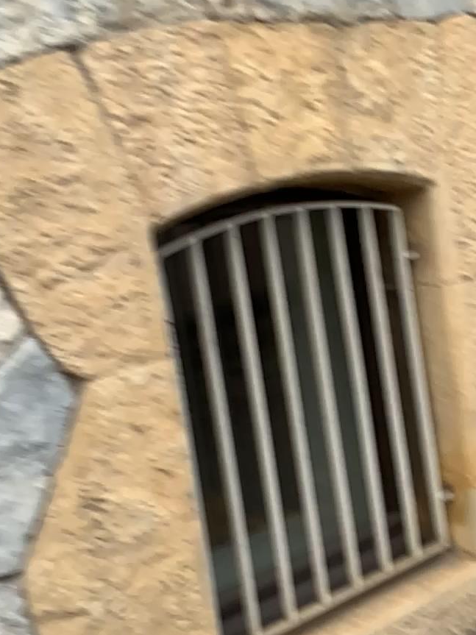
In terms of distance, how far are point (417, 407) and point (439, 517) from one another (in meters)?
0.31

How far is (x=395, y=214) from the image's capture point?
2902mm

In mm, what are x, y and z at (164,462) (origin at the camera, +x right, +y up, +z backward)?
(-145, -287, -2349)

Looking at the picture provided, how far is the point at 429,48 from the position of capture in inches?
112

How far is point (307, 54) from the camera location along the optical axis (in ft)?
8.56

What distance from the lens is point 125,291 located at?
230 centimetres

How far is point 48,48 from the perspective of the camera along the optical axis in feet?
7.18

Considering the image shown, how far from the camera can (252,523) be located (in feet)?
8.58

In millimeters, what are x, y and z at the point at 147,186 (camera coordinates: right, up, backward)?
(-180, 262, -2326)

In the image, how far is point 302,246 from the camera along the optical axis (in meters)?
2.71

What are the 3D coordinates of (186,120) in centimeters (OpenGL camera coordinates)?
(-11, 41, -239)

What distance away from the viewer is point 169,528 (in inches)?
92.7

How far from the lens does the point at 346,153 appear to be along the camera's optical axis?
8.81 feet
